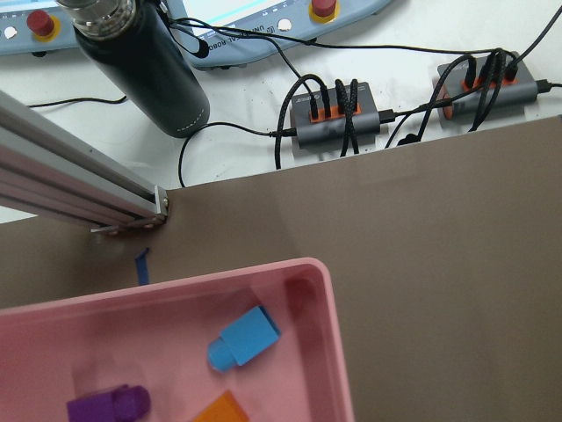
### does the spot at (x=171, y=282) sit closer to the lens than the spot at (x=14, y=52) does
yes

### What is the Euclidean distance between the spot at (x=514, y=62) and the spot at (x=87, y=42) (centimetres)? Answer in a sentence.
A straight line from the spot at (x=514, y=62) to the spot at (x=87, y=42) would be 41.8 cm long.

### Has the spot at (x=332, y=318) got more than 10 cm of space between it and the camera?
yes

### What distance is the spot at (x=87, y=42) from the camera at (centimetres)? Answer in a sentence.
Looking through the camera, the spot at (x=87, y=42) is about 33.5 cm away.

### Who's farther from the camera here, the spot at (x=514, y=62) or the spot at (x=348, y=206)? Answer in a sentence.
When the spot at (x=514, y=62) and the spot at (x=348, y=206) are compared by camera distance, the farther is the spot at (x=514, y=62).

### Along the viewing direction, how far away is the spot at (x=56, y=288) (centimetres)? Answer in a sentence.
In camera coordinates, the spot at (x=56, y=288) has a depth of 37.8 cm.

### How far do you reckon the spot at (x=56, y=288) is from the spot at (x=348, y=206) (centimetres)? Answer in a sentence.
A string stretched from the spot at (x=56, y=288) to the spot at (x=348, y=206) would measure 28.1 cm.

